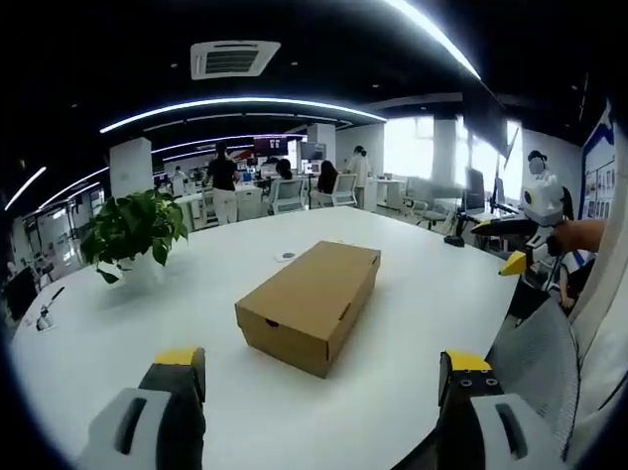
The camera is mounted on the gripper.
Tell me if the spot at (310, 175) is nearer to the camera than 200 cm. nope
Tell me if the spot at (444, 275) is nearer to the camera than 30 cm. nope
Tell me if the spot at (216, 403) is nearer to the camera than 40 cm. yep
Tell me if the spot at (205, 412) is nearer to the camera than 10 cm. nope
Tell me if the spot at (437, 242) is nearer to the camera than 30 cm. nope
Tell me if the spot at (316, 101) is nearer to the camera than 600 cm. yep
